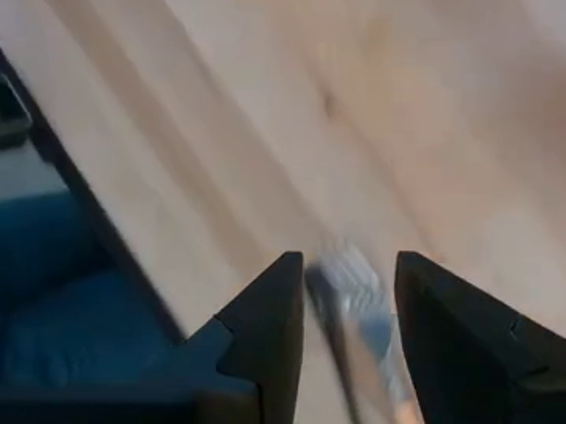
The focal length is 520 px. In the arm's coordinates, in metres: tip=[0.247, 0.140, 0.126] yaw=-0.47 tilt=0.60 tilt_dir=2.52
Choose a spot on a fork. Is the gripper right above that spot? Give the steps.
Fork: pixel (353, 311)
Spot straight below the gripper: (514, 169)
Error right in the image: about -0.071 m
Error up in the image: about -0.083 m
Image right, in the arm's axes = (cos(yaw), sin(yaw)) = (cos(-0.47), sin(-0.47)) = (0.892, -0.453)
Image up, in the arm's axes = (-sin(yaw), cos(yaw)) = (0.453, 0.892)
Move = error right * image right + error up * image up = -0.071 * (0.892, -0.453) + (-0.083) * (0.453, 0.892) = (-0.101, -0.042) m
New position = tip + move = (0.247, 0.140) + (-0.101, -0.042) = (0.146, 0.098) m
Length of the move = sqrt((-0.101)^2 + (-0.042)^2) = 0.109 m
Lined up (within 0.02 m)? 0.109 >= 0.02, so no
